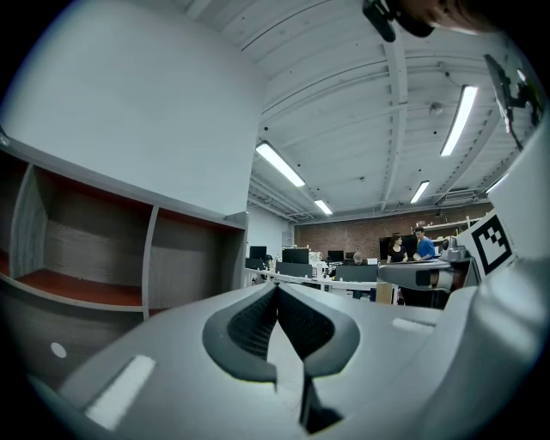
Work out how far point column 345, row 222 is from the camera's viewpoint.
Options: 4.69m | 14.87m | 8.35m | 26.48m
4.69m
I'd like to know which is nearer the camera: point column 362, row 215 or point column 171, row 283.
Options: point column 171, row 283 | point column 362, row 215
point column 171, row 283
Does point column 275, row 122 appear deeper in the image than point column 277, row 274?
Options: No | Yes
No
